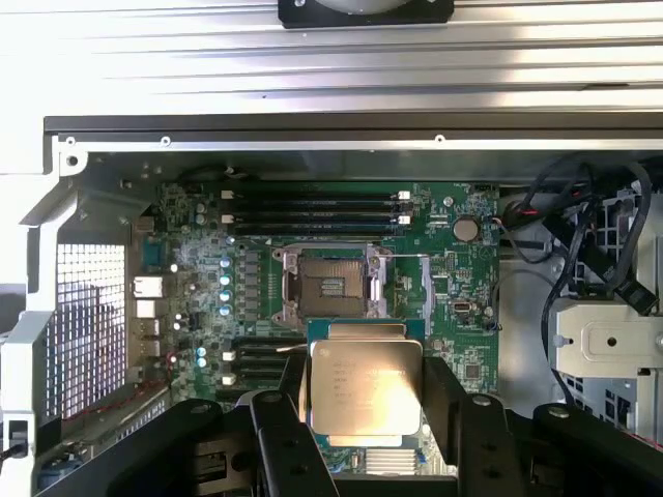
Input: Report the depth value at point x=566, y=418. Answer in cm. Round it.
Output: 10
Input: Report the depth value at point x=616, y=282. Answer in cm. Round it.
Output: 26
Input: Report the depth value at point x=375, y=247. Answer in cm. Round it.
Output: 35
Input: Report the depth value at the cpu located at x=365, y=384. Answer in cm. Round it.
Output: 14
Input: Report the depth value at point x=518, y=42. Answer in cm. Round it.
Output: 37
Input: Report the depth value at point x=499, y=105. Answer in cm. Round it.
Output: 36
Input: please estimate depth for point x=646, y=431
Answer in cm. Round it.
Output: 26
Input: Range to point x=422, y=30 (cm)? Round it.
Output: 37
